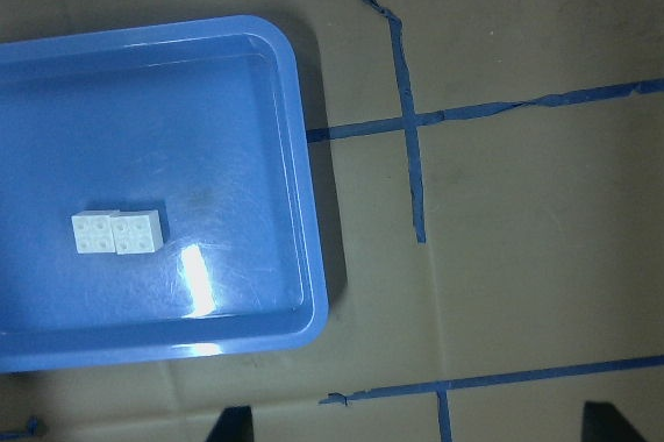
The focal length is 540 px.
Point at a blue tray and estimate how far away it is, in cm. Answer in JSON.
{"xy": [175, 119], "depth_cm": 43.8}
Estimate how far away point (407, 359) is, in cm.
48.7
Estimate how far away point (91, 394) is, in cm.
50.5
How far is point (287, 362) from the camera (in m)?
0.491
